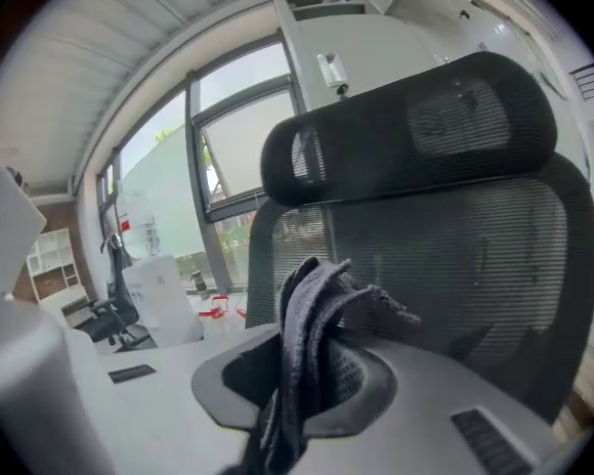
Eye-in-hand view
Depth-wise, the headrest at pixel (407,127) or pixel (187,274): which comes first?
The headrest at pixel (407,127) is closer.
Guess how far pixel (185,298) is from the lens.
It's roughly 96.7 centimeters from the lens.
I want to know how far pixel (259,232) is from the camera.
Looks like 30.6 centimeters.
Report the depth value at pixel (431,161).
Approximately 12.4 centimeters.
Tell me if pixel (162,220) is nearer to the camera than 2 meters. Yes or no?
yes
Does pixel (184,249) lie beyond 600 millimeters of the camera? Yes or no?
yes
